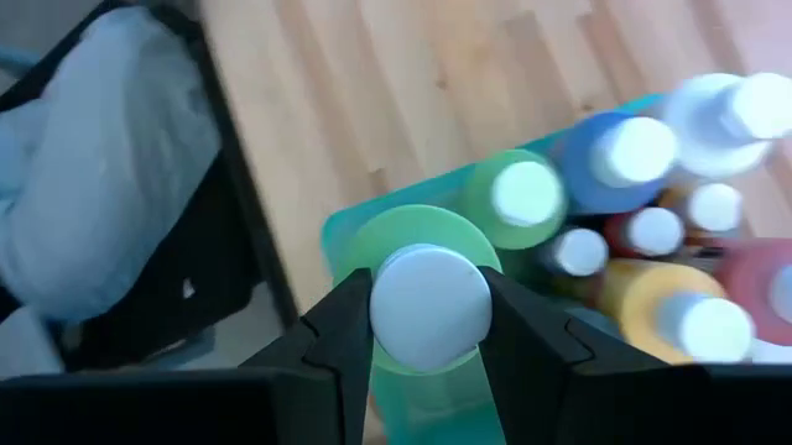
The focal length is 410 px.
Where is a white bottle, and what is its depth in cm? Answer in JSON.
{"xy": [727, 111], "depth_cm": 16.4}
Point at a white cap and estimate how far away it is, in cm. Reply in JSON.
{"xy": [705, 325], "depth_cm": 15.9}
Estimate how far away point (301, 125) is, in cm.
35.5
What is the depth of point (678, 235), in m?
0.221
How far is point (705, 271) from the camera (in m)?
0.200
